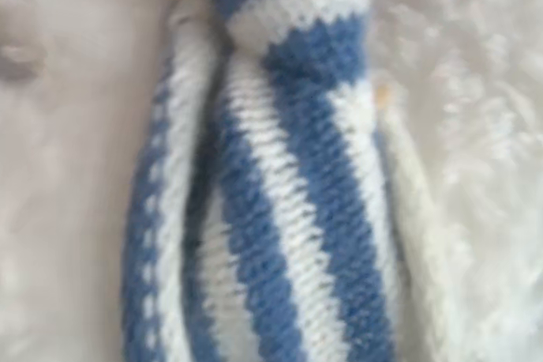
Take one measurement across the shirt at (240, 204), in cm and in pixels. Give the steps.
Actual size ~ 4.0 cm
Opposite edges: (130, 204), (387, 204)
Size in the image = 387 - 130 = 257 px
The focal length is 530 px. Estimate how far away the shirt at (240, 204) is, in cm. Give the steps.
Depth = focal length * actual size / size in the image = 530 * 4.0 / 257 = 8.2 cm
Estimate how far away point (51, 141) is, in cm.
9.0
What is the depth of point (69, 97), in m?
0.09
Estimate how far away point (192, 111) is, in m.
0.08
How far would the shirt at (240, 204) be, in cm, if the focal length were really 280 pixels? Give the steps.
Depth = focal length * actual size / size in the image = 280 * 4.0 / 257 = 4.4 cm
